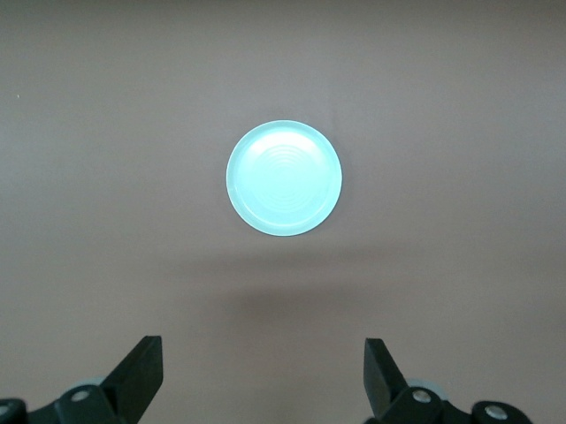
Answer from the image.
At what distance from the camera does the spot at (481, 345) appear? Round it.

58 centimeters.

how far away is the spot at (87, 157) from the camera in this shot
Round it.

56 centimeters.

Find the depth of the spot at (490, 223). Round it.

56 centimeters.

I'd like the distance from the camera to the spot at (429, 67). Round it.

54 centimeters.

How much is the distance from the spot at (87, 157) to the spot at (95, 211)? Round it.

9 centimeters.

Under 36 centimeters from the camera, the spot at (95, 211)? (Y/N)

N.

